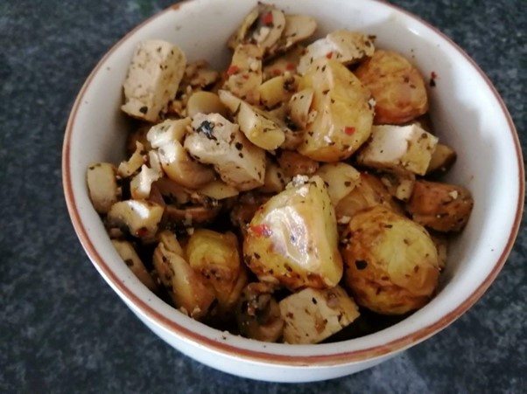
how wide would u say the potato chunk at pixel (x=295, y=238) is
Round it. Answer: Approximately 3 centimeters.
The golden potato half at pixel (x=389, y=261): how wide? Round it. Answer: Roughly 3 centimeters.
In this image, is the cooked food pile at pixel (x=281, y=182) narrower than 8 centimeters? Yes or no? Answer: no
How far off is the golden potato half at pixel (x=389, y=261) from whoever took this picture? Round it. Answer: 30 centimeters from the camera.
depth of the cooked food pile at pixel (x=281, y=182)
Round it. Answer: Maybe 32 centimeters.
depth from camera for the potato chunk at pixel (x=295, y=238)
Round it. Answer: Roughly 30 centimeters from the viewpoint.
